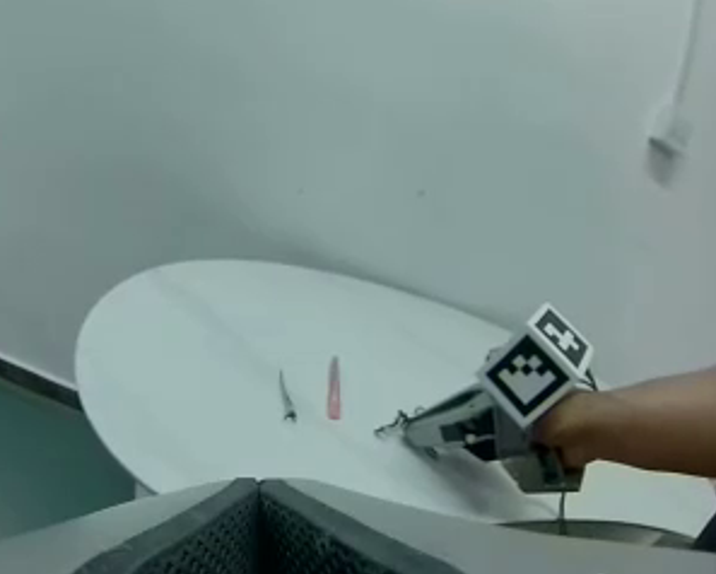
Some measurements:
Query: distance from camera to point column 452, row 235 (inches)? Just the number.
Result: 32.7
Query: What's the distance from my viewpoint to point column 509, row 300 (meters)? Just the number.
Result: 0.899
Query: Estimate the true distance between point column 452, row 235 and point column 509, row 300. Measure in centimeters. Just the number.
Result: 22.4
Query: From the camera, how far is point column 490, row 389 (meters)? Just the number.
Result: 0.329
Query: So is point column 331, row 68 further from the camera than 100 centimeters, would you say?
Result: Nope.
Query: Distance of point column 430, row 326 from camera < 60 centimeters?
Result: Nope.
